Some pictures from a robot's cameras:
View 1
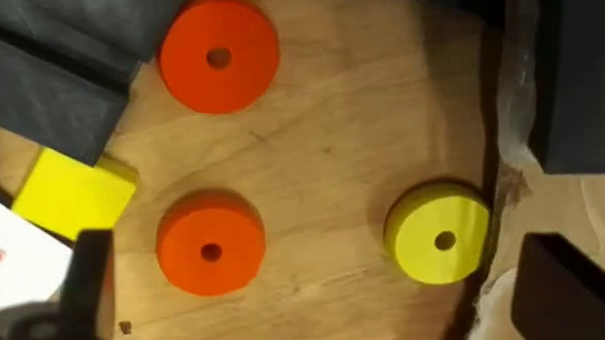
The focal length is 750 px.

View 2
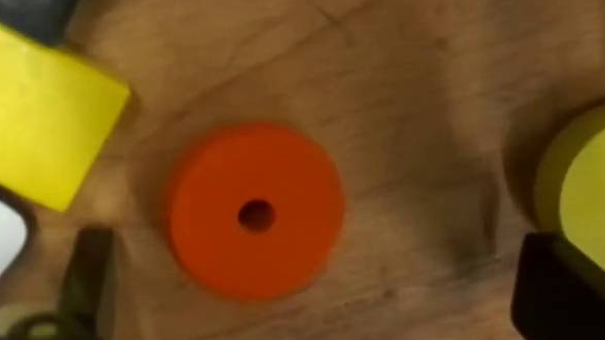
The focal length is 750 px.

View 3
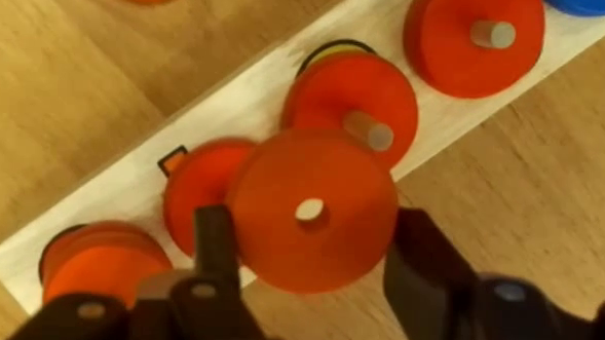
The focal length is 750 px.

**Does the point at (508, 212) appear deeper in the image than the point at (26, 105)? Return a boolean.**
true

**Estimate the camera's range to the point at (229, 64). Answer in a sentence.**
It's about 219 millimeters away.

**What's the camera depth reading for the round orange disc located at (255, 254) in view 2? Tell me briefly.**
Depth: 151 millimeters.

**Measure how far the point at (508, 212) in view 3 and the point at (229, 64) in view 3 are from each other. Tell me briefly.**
About 103 millimeters apart.

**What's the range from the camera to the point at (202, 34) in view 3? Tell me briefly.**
215 millimeters or so.

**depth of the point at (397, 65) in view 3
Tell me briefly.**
Looks like 219 millimeters.

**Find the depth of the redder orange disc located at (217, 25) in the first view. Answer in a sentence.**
I'd estimate 218 millimeters.

